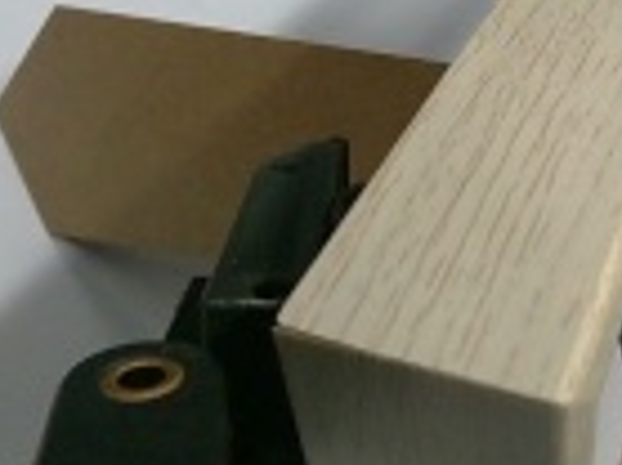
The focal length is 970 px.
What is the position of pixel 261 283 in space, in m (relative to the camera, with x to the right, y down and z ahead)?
(-0.004, 0.004, 0.082)

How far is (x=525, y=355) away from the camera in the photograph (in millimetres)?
63

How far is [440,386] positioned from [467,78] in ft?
0.097

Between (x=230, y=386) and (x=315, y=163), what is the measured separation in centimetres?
3.2

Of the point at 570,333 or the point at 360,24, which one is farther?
the point at 360,24

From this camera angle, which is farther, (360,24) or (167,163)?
(360,24)

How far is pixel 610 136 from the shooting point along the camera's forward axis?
75mm

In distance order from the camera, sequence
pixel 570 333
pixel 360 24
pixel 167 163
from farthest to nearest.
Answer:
1. pixel 360 24
2. pixel 167 163
3. pixel 570 333

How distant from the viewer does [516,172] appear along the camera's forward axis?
0.241 ft

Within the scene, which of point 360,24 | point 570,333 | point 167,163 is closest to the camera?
point 570,333

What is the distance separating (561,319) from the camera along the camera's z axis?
2.53 inches

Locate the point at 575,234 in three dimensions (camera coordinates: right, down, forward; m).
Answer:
(0.019, 0.000, 0.069)

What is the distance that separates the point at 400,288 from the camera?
0.222 feet

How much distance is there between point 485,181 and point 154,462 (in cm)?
3.1

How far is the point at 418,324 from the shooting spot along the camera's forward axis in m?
0.065

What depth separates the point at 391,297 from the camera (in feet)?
0.221

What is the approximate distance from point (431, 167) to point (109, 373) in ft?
0.095

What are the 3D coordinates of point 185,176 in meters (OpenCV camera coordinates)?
(-0.031, -0.014, 0.248)

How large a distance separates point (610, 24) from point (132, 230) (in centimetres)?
19.1

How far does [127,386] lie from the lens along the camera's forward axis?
7.5cm

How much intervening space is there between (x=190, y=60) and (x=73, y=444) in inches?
7.22

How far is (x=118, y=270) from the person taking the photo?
27.2 centimetres
